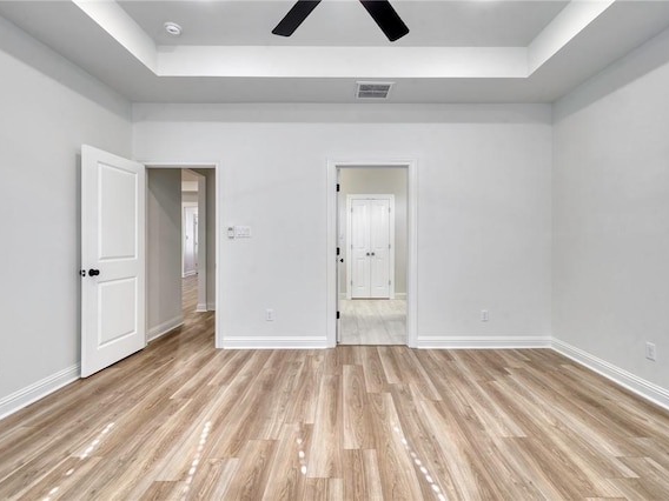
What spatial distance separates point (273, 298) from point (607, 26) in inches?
139

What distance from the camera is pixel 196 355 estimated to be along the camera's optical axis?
334 cm

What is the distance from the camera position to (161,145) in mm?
3589

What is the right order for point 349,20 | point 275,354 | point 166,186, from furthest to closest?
point 166,186, point 275,354, point 349,20

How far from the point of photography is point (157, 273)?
4.01 meters

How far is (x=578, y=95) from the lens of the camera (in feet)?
10.1

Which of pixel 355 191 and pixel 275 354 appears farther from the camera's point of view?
pixel 355 191

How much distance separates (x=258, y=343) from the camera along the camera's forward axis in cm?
355

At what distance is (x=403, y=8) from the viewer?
246cm

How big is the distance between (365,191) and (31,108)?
16.4 ft

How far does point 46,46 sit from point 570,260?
483 cm

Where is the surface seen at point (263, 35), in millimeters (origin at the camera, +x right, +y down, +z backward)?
(-602, -1825, -2826)

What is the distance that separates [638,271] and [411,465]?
2.29 m

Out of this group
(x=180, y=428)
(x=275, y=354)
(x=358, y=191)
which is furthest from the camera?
(x=358, y=191)

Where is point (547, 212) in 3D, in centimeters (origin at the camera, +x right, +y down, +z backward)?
(228, -41, -347)

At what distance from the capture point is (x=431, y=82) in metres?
3.05

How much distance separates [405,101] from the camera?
11.4 feet

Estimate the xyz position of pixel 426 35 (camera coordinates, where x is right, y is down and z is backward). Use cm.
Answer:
(79, -183, -279)

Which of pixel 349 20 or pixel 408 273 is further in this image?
pixel 408 273

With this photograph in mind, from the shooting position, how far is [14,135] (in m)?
2.31

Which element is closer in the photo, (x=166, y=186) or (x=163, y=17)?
(x=163, y=17)

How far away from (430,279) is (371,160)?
1.43m

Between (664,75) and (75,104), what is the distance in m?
4.50
